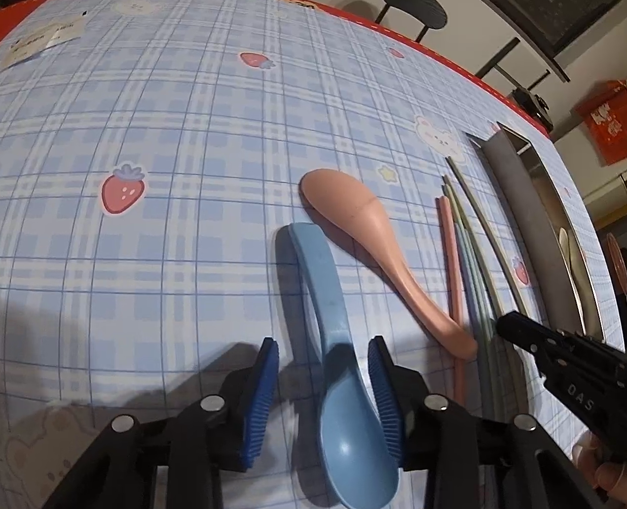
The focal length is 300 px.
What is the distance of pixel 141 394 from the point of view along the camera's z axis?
0.341 ft

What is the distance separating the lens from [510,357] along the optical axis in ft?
0.64

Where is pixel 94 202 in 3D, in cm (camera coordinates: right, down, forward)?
(-11.3, -2.8, 12.6)

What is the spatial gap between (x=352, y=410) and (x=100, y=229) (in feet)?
0.48

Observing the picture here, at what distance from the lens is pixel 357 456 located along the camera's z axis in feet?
0.37

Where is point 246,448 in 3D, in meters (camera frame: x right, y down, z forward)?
(-0.017, 0.048, 0.063)

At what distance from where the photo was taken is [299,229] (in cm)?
15.3

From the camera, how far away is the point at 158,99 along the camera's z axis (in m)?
0.17

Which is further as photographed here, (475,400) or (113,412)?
(475,400)

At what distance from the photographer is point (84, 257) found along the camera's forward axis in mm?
115

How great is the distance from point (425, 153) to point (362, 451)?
240 mm

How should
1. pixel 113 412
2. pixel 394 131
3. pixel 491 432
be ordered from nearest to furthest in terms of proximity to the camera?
pixel 491 432 → pixel 113 412 → pixel 394 131

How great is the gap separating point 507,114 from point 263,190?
54.9cm

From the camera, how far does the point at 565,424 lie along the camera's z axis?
20.2 centimetres

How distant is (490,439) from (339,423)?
0.07 metres

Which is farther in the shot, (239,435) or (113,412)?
(113,412)

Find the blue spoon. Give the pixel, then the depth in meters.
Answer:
(349, 429), 0.117 meters

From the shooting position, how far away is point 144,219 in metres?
0.13

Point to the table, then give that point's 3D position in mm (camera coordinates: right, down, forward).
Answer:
(127, 277), at (-86, 9, 121)
